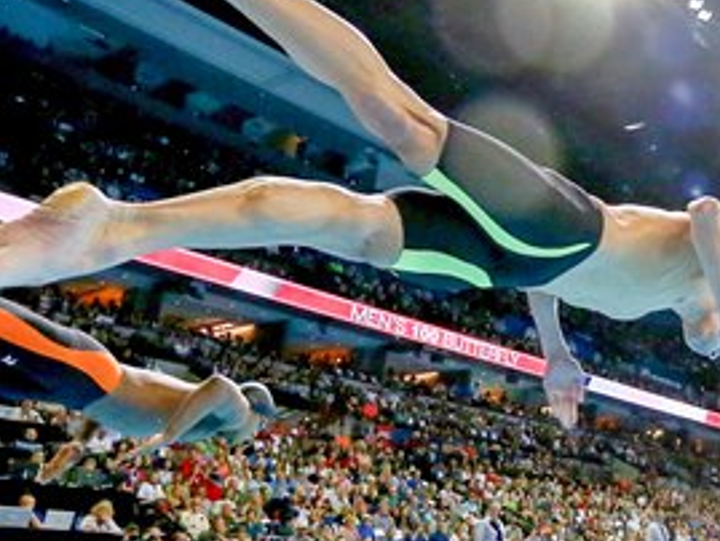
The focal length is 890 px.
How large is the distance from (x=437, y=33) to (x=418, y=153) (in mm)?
16452

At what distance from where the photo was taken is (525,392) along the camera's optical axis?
27213 millimetres

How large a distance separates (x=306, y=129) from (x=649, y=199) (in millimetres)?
10078

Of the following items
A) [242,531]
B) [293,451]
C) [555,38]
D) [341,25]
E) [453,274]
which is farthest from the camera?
[555,38]

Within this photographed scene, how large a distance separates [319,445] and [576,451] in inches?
412

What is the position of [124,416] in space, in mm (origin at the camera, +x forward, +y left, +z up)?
(3218, 835, -524)

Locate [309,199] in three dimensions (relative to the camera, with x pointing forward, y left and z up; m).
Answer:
(2.28, 0.12, 0.18)

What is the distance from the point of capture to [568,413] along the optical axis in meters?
3.38

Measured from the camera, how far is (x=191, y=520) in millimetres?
10899

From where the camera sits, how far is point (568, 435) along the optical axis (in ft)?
78.1

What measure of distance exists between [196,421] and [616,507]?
727 inches

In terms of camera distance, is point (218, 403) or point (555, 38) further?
point (555, 38)

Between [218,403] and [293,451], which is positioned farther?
[293,451]

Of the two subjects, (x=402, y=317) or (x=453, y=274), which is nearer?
(x=453, y=274)

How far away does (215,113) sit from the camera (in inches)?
878

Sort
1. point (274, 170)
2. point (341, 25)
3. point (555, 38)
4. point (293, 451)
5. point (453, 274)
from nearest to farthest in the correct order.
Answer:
point (341, 25) < point (453, 274) < point (293, 451) < point (555, 38) < point (274, 170)

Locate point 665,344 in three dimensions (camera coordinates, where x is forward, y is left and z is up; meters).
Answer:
(29.55, -10.33, -2.49)

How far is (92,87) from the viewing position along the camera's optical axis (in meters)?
20.4

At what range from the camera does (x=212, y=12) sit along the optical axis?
61.0ft

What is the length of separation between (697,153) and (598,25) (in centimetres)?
664

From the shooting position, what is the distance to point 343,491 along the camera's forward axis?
13.9m

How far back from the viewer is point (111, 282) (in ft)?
68.3

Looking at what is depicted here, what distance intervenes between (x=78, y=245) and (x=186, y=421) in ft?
3.88
